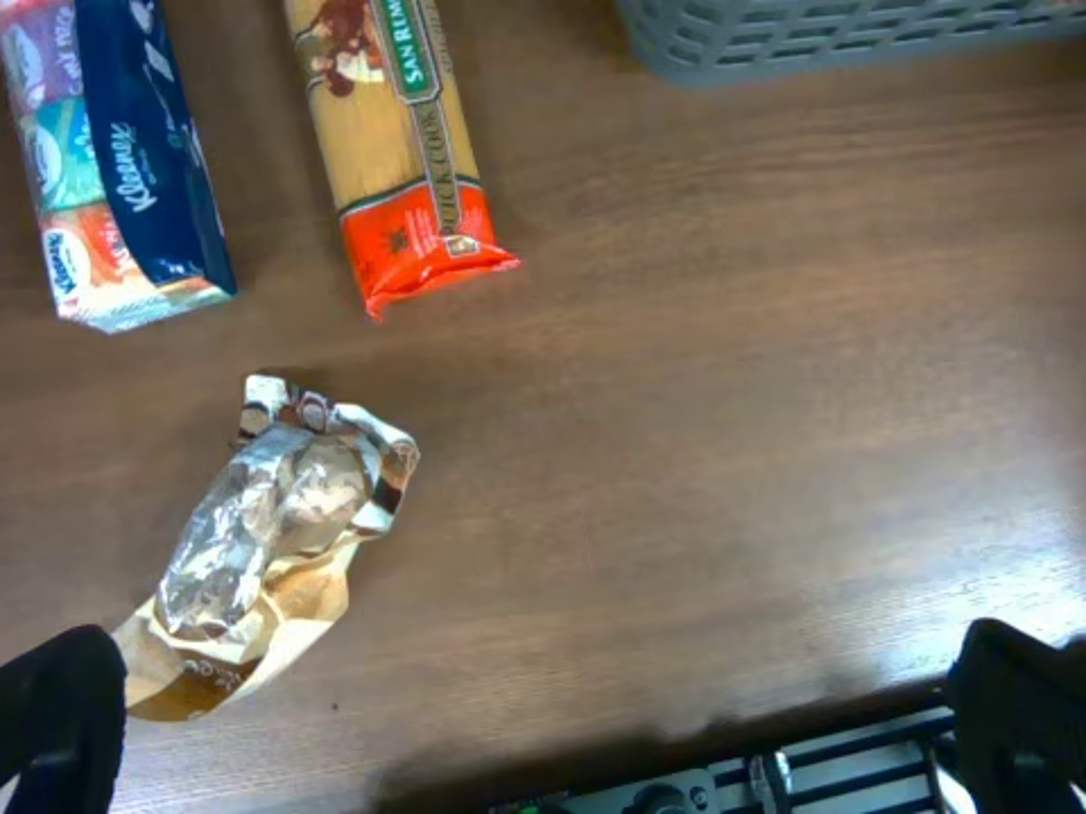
Prompt: If a box is put right beside the wrapper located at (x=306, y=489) on its right-hand side in the picture, is it horizontally closer to the packet located at (x=136, y=258) than the wrapper is?
Response: no

Prompt: Trimming the picture strip by strip from its bottom, does the wrapper survive longer than the packet located at (x=136, y=258)?
Response: no

Prompt: Going from the bottom of the image toward the top, which do you get to later: the wrapper or the packet located at (x=136, y=258)?
Response: the packet

